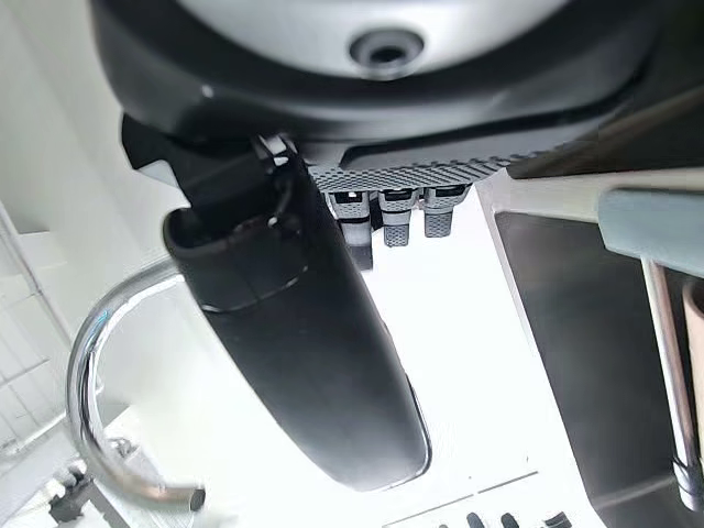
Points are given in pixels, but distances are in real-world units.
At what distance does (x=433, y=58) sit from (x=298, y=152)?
0.028m

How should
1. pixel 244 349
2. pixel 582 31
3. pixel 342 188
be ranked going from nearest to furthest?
pixel 582 31
pixel 244 349
pixel 342 188

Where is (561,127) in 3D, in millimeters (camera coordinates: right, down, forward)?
(35, -25, 55)

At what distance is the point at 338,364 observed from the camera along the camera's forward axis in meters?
0.071

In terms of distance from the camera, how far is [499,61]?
4.8 cm

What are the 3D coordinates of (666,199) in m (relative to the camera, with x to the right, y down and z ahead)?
(0.112, -0.027, 0.116)

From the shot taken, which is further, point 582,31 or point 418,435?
point 418,435

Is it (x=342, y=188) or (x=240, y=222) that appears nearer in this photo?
(x=240, y=222)

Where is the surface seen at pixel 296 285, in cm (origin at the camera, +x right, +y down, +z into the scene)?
(-1.0, 0.2, 6.2)

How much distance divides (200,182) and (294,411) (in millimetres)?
53

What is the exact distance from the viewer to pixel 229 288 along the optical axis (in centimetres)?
6.0

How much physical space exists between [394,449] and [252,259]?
63 millimetres

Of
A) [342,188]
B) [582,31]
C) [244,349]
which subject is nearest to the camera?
[582,31]

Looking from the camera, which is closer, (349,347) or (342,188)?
(349,347)

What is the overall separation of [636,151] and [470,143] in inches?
6.25

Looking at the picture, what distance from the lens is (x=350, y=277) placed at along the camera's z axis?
0.221 feet

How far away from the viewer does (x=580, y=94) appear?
0.166ft

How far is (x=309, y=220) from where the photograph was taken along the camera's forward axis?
61mm

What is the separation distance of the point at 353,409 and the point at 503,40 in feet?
0.244

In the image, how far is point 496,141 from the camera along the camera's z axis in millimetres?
60

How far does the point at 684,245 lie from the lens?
110mm

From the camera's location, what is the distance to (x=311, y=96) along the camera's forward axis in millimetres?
50
